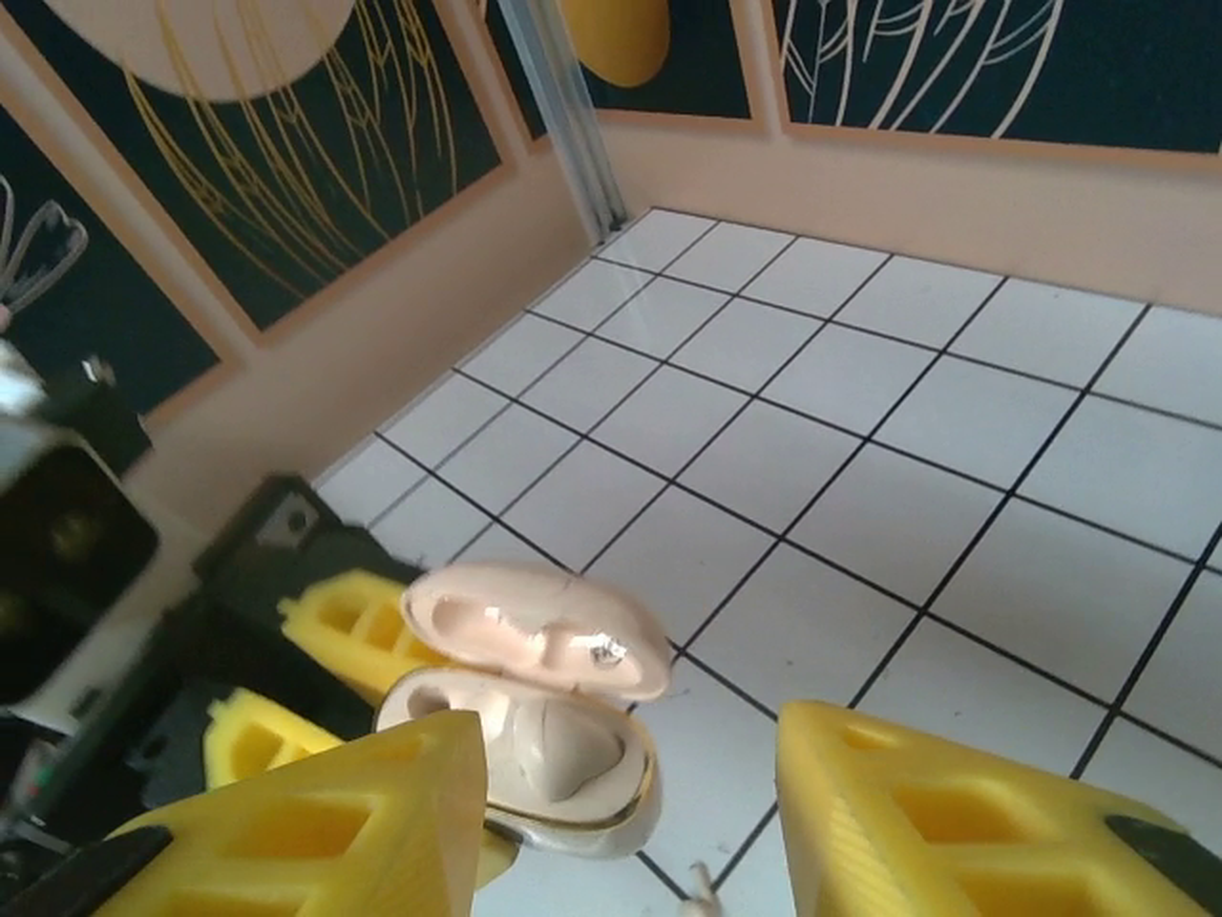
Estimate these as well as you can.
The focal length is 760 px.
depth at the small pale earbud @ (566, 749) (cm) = 12.6
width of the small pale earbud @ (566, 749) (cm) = 1.4
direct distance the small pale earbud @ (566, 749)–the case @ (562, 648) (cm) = 1.9
